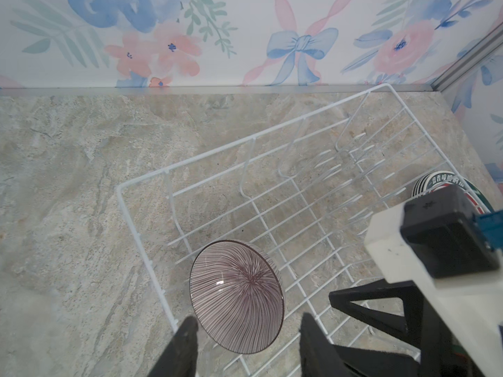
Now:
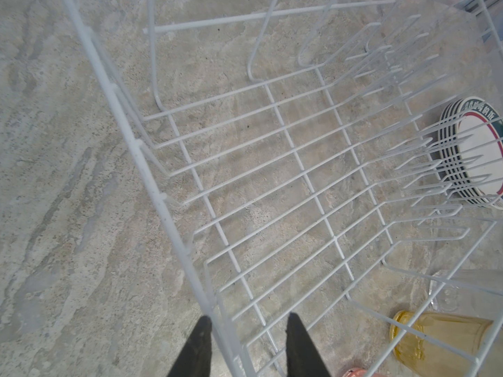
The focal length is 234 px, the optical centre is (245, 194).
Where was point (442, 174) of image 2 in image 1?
hidden
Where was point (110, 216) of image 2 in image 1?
[146, 315]
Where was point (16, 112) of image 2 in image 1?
[91, 250]
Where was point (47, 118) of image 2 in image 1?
[109, 251]
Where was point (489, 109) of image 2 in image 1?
[458, 178]
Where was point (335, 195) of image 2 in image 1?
[320, 275]
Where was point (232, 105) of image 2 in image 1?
[230, 219]
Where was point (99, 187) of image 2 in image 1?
[140, 294]
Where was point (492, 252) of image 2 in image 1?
hidden
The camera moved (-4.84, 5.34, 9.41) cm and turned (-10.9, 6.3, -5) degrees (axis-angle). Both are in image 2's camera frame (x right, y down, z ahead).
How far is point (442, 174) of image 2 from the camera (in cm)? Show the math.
In image 1: hidden, so can't triangulate
Depth by eye ≈ 38.3 cm
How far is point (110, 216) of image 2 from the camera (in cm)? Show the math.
In image 1: (146, 315)
Lens distortion: small, but non-square pixels can throw off triangulation
Depth by eye ≈ 19.7 cm
